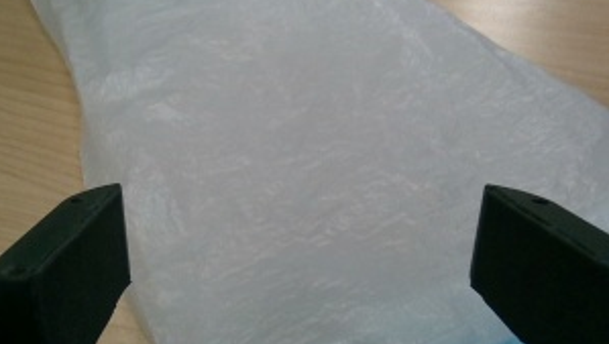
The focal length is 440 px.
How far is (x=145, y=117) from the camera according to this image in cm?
21.8

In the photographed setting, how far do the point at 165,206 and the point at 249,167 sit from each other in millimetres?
40

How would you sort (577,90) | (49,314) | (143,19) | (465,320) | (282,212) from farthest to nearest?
1. (143,19)
2. (577,90)
3. (282,212)
4. (465,320)
5. (49,314)

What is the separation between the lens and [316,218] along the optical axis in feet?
0.575

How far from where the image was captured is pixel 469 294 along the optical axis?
0.507 ft

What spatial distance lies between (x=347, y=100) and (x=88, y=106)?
0.441 feet

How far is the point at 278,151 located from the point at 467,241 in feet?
0.282

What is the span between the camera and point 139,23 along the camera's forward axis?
28.5 cm

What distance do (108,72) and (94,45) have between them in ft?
0.110

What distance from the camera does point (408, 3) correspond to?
30.5cm

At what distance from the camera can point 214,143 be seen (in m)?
0.204

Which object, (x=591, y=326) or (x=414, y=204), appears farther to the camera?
(x=414, y=204)

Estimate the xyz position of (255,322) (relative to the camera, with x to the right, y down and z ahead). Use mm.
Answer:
(-16, 50, 143)

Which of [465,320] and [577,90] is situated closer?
[465,320]

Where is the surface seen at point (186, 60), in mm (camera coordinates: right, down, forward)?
(-69, -65, 254)

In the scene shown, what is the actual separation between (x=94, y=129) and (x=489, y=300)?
0.619ft

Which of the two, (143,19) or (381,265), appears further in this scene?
(143,19)

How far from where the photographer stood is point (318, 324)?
0.472 ft

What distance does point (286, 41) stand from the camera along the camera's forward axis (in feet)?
0.885

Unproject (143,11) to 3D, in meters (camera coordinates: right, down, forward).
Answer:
(-0.111, -0.111, 0.297)

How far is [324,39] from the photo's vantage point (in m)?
0.271

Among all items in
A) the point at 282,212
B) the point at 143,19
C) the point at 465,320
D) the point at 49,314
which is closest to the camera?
the point at 49,314
